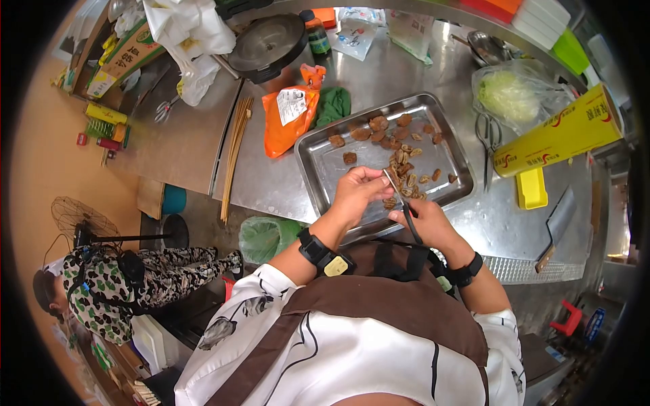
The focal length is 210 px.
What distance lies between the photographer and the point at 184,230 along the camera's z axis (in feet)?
5.062

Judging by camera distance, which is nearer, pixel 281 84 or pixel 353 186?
pixel 353 186

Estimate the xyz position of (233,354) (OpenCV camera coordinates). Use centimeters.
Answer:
(-8.8, 15.0, 14.1)

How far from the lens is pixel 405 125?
48.0cm

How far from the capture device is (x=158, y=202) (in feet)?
3.962

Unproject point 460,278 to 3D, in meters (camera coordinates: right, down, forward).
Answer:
(0.230, 0.141, 0.285)

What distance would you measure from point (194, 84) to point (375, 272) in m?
0.820

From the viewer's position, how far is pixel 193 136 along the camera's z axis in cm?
65.2

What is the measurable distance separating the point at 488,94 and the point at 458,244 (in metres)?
0.403

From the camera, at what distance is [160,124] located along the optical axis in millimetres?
716

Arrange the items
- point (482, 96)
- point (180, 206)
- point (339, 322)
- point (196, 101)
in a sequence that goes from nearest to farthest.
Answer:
point (339, 322) < point (482, 96) < point (196, 101) < point (180, 206)

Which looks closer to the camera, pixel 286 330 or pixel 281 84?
pixel 286 330

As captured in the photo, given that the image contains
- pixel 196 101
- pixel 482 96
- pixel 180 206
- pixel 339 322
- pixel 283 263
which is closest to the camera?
pixel 339 322

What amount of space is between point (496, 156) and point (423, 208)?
0.317 meters

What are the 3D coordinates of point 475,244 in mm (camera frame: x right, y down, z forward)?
(386, 125, 430)

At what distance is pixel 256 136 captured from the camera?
58.2cm

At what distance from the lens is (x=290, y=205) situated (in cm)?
54.3

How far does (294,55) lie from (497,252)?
732 mm

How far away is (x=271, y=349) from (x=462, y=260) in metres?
0.303

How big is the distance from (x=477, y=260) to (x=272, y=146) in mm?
544

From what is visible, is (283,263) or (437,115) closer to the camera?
(283,263)

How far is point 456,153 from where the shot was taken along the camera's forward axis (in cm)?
43.2

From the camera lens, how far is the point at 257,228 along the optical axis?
1.171m
